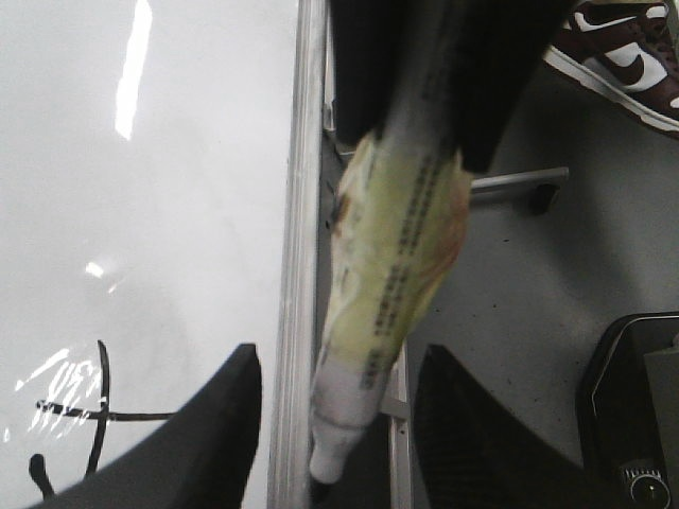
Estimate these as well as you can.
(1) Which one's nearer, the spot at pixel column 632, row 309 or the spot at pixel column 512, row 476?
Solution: The spot at pixel column 512, row 476.
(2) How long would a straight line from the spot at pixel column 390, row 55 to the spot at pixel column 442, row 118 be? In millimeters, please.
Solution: 13 millimeters.
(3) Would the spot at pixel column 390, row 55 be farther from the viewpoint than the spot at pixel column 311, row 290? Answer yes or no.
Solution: No.
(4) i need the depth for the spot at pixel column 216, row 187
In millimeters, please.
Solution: 265 millimeters.
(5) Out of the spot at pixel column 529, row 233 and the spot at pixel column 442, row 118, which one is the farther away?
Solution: The spot at pixel column 529, row 233.
